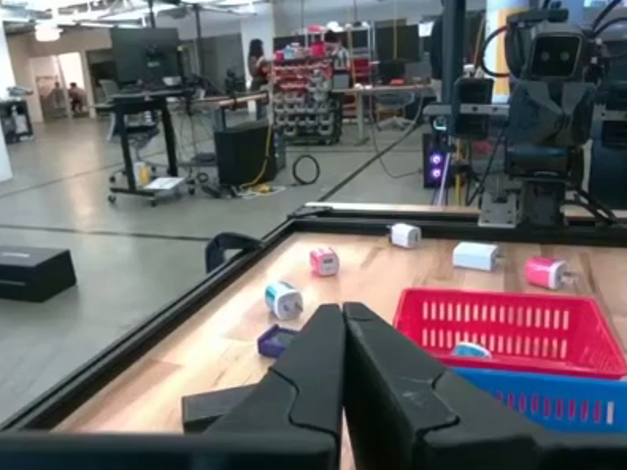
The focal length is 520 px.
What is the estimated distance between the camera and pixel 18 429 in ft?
1.223

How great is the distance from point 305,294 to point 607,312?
1.027 feet

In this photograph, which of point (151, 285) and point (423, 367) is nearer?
point (423, 367)

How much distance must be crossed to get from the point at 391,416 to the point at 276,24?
17.835ft

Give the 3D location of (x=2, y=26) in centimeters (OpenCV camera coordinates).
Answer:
(-317.9, -213.2, 508.0)

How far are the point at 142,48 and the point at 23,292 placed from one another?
1.978 meters

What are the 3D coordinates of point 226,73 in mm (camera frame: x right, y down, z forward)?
(-875, -1607, 5090)

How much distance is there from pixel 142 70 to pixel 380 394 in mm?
4046

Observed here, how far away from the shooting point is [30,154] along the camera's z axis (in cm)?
559.9

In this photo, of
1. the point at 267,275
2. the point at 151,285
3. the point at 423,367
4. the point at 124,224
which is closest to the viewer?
the point at 423,367

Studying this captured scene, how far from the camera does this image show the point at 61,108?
17.953ft

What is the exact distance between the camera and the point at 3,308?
2555 millimetres

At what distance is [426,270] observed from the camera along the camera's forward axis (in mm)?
648

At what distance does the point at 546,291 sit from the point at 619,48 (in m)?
0.833

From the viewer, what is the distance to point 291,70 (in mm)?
4946

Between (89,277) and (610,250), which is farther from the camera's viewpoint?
(89,277)

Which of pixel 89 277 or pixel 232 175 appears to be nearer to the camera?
pixel 89 277

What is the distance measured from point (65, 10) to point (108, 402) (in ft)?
18.862

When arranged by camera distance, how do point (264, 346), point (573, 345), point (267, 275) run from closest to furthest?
point (573, 345)
point (264, 346)
point (267, 275)

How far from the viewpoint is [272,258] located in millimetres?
720

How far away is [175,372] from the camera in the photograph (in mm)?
458

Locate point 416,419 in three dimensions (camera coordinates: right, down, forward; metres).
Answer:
(0.012, 0.022, 0.062)

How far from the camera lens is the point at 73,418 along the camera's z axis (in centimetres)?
40.3
